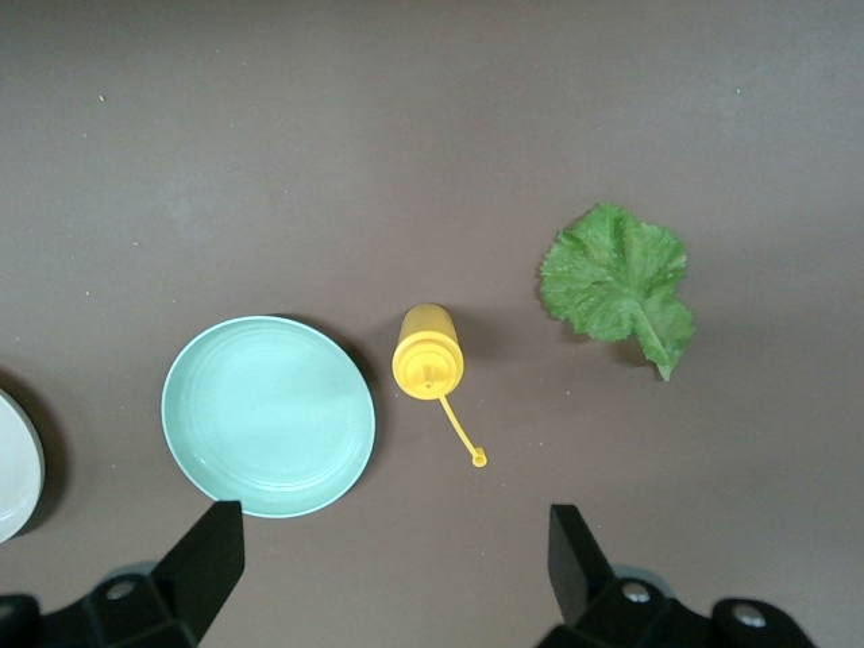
I'm trying to figure out where the leaf is compared to the tips of the gripper fingers. Can you give me x, y, z in m? The axes follow the camera: x right, y down, z forward. (0.168, -0.110, 0.296)
Assuming camera axes x right, y down, z forward, what's the position vector of the yellow squeeze bottle with respect to the gripper fingertips, in m? (0.006, -0.040, 0.172)
